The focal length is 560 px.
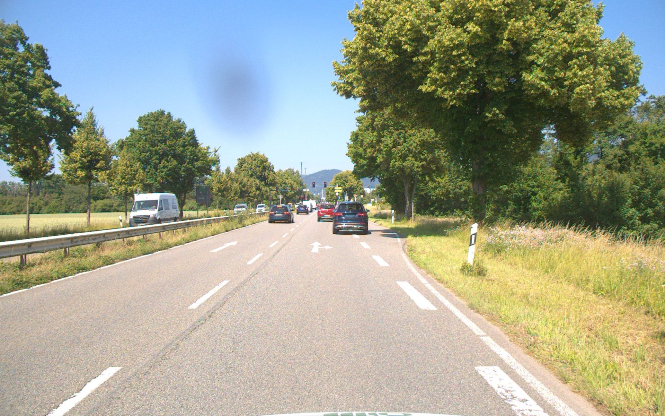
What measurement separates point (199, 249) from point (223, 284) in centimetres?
900

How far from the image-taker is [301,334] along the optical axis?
678 centimetres

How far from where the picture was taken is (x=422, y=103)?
24835 millimetres

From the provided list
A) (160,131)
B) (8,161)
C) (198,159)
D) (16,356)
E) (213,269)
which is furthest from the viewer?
(198,159)

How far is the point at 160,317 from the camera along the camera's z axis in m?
7.62

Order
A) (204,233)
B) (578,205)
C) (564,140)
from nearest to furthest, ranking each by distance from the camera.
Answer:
1. (204,233)
2. (564,140)
3. (578,205)

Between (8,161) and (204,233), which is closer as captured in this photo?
(204,233)

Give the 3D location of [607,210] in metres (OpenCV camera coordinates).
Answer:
(13.15, 0.29, 27.28)

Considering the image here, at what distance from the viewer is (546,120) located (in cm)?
2789

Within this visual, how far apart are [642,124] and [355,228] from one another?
23921 mm

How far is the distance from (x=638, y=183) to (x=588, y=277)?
20.2m

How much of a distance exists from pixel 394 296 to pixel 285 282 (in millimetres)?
2552

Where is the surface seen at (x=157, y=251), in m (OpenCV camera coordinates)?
(-5.89, 1.46, 18.25)

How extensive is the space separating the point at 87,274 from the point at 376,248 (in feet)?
33.7

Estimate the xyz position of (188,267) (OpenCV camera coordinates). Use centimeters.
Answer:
(-371, 147, 1383)

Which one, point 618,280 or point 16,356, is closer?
point 16,356

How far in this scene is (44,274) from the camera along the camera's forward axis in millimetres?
10967

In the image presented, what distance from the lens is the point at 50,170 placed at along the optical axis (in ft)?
133

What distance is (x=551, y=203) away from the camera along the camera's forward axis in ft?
116

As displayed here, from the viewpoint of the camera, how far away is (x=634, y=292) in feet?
26.5

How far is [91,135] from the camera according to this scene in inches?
2020

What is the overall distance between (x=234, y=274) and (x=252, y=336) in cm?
581

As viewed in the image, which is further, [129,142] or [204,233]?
[129,142]
